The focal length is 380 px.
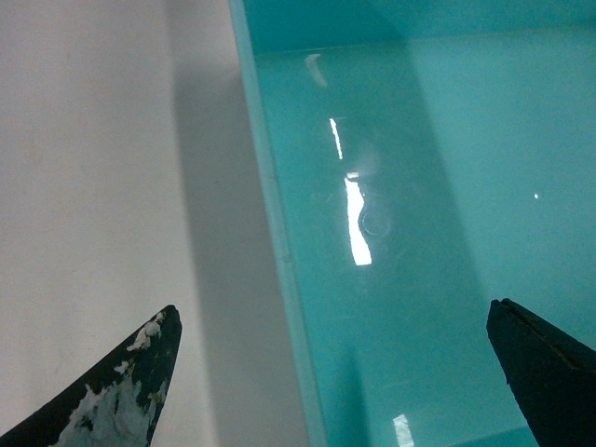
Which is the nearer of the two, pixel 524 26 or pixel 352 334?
pixel 352 334

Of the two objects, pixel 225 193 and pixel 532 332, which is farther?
pixel 225 193

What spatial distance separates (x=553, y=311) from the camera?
201 millimetres

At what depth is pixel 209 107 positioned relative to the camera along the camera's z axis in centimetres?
21.6

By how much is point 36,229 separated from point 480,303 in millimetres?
223

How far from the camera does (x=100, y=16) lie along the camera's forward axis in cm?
22.0

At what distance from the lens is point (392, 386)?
0.589 feet

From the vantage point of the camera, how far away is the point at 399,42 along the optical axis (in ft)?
0.74

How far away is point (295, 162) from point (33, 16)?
0.17 meters

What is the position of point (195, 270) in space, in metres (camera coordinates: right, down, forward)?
(-0.053, 0.020, 0.186)

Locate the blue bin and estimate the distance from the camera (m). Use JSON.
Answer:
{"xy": [418, 186], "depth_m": 0.208}

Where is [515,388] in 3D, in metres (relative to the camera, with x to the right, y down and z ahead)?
(0.050, 0.037, 0.088)

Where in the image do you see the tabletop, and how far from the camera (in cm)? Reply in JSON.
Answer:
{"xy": [85, 168], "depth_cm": 19.7}

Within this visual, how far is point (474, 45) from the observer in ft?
0.77

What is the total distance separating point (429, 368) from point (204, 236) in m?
0.13

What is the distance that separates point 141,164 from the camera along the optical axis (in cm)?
20.1

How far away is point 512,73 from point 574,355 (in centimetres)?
21.8

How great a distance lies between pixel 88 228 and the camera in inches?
7.47

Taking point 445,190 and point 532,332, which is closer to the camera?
point 532,332
